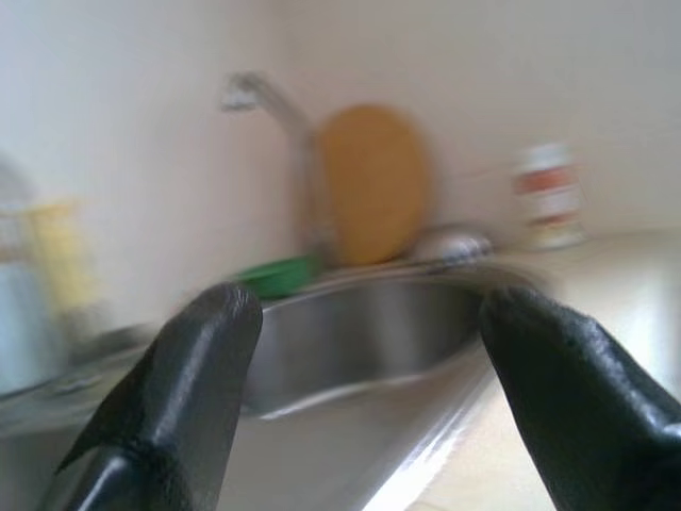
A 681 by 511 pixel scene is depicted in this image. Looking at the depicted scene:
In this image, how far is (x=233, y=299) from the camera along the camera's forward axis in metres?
0.087

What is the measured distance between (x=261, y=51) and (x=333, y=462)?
789 mm

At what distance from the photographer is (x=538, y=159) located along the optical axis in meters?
0.540

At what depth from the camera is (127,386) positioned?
6.3 centimetres

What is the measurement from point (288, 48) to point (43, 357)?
2.253 ft

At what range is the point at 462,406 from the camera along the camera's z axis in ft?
0.734

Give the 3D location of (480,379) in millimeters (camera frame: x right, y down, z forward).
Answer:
(78, 70, 245)

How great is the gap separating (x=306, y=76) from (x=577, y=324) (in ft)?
2.826

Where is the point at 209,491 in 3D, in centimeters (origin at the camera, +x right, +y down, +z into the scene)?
(-2.2, 3.9, 7.1)

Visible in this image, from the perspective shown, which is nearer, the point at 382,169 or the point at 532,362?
the point at 532,362

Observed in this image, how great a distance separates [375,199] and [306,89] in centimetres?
27.3

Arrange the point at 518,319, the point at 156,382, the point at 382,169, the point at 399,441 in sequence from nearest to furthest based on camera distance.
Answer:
the point at 156,382 < the point at 518,319 < the point at 399,441 < the point at 382,169

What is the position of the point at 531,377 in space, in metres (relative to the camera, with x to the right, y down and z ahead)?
(0.035, 0.022, 0.079)

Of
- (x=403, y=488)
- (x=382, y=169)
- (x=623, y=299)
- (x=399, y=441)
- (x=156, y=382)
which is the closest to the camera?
(x=156, y=382)

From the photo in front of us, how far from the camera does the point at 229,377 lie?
0.265 feet

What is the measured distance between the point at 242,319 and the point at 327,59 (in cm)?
82.5

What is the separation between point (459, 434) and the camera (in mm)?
199

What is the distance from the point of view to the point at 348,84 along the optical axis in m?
0.802

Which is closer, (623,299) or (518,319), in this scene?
(518,319)

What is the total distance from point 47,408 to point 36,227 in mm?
211

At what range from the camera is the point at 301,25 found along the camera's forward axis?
2.736 feet

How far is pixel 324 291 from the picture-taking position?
66.1 centimetres

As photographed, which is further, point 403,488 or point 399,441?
point 399,441
